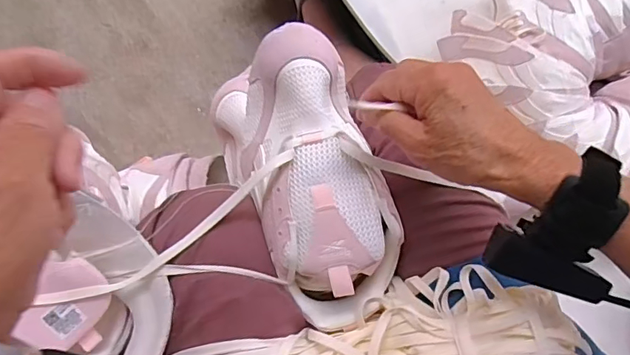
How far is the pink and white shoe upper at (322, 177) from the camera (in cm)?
40.1
